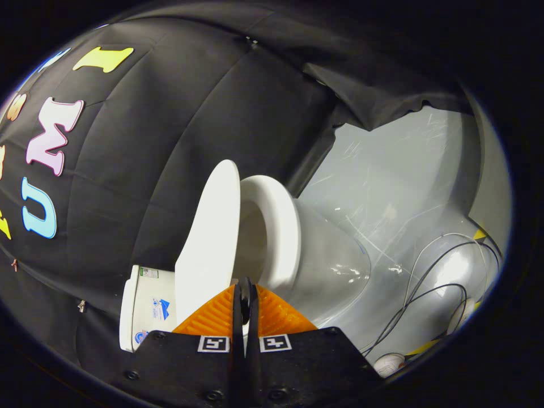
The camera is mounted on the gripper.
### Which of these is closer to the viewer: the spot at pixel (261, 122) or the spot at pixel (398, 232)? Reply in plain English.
The spot at pixel (398, 232) is closer.

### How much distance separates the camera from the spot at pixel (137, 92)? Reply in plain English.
Depth: 16 inches.

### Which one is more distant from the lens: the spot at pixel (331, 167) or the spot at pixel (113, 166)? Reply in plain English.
The spot at pixel (331, 167), by depth.

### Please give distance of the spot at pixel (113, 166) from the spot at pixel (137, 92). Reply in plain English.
Close to 13 inches.

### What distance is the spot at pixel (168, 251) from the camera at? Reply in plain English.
That's 28 inches.

